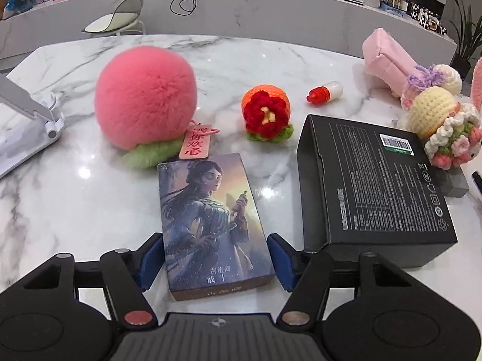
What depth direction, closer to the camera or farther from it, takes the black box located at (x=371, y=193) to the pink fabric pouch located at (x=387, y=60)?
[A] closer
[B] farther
B
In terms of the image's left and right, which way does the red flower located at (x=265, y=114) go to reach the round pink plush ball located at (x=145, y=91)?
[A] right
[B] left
B
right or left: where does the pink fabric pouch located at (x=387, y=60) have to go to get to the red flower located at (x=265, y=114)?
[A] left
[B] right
A
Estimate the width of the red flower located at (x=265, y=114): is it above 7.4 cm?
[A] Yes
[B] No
B
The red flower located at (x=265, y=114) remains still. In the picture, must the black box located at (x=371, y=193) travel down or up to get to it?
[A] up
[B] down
A
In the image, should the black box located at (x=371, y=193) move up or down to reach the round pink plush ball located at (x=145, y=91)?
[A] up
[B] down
A
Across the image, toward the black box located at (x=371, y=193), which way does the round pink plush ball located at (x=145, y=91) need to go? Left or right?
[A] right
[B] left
A
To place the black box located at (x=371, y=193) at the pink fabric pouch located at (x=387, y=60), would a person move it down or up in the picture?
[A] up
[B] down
A
